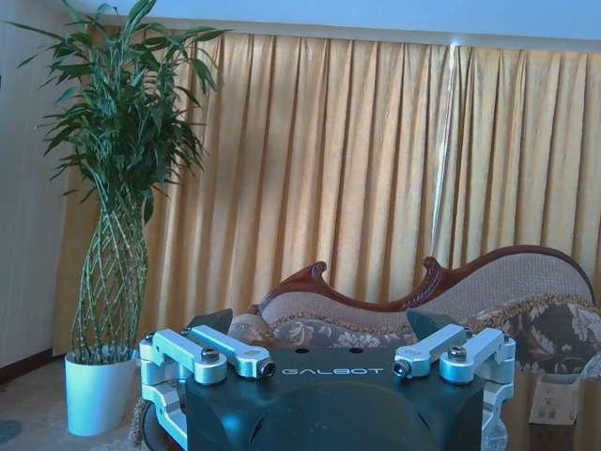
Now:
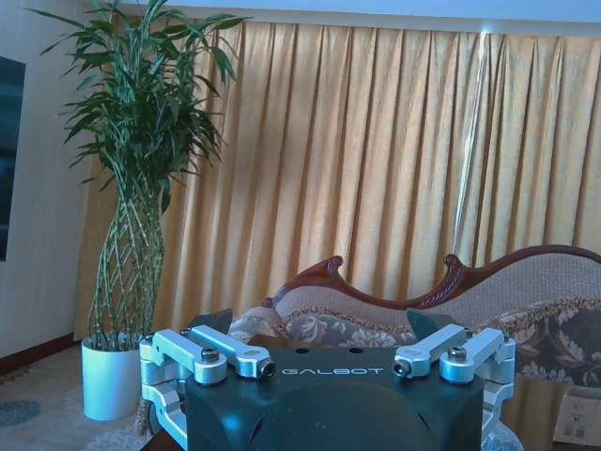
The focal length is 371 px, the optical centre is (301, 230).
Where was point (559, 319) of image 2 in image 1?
[531, 315]
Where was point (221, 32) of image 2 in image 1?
[200, 44]
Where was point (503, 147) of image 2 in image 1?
[475, 153]
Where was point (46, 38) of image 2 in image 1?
[20, 48]
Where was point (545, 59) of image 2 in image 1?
[510, 70]
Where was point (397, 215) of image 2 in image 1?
[377, 220]
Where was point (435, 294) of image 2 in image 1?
[415, 295]
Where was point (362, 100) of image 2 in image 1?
[340, 109]
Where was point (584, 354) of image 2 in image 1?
[554, 347]
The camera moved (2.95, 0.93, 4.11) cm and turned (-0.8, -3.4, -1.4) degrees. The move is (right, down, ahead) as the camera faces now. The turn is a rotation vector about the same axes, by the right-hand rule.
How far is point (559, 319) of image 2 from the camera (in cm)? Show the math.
Match in image 1: (531, 315)
Lens distortion: small
With the camera's turn undone = (531, 315) rotated by (0.8, 3.4, 1.4) degrees = (560, 319)
Shift in x = 560 - 559 = 1 px, too small to triangulate
Depth ≈ 145.9 cm
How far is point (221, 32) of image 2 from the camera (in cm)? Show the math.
Match in image 1: (200, 44)
Lens distortion: small
With the camera's turn undone = (200, 44) rotated by (0.8, 3.4, 1.4) degrees = (227, 38)
Shift in x = 227 - 221 = 6 px, too small to triangulate
Depth ≈ 243.3 cm
